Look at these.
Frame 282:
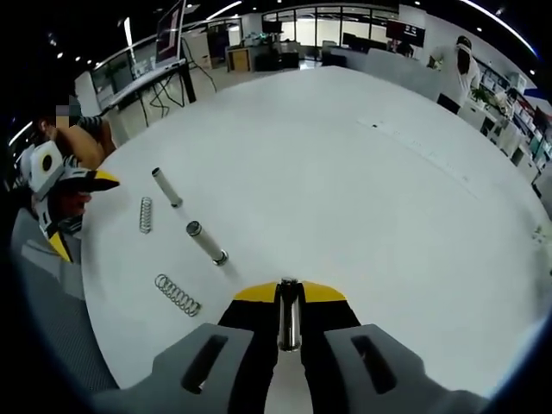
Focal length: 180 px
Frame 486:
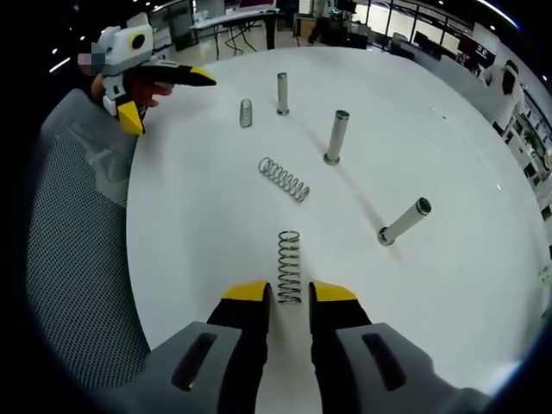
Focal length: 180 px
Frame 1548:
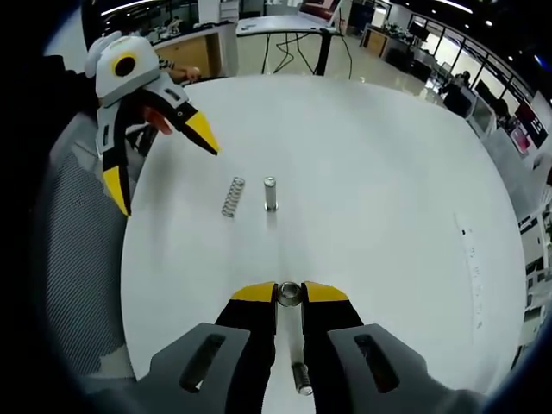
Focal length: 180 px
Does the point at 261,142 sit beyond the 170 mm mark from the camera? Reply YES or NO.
YES
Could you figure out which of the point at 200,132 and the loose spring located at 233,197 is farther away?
My answer is the loose spring located at 233,197.
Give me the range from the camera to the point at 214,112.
Somewhere near 318 mm.
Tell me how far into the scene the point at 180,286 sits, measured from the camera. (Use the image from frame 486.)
Approximately 119 mm.
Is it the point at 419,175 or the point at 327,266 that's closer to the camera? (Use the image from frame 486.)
The point at 327,266, by the look of it.
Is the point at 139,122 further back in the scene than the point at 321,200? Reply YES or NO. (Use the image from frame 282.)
YES
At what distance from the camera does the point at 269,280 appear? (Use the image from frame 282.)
Estimated at 149 mm.
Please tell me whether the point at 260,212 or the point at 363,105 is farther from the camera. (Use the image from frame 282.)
The point at 363,105 is the more distant one.
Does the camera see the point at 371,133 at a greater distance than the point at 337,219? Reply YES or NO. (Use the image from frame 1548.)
YES
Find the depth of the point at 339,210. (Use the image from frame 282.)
It's about 191 mm away.
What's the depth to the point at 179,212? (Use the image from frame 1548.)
Looks like 217 mm.
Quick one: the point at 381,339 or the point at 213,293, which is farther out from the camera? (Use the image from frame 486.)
The point at 213,293 is the more distant one.
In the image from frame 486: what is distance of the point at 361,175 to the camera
Somewhere near 171 mm.
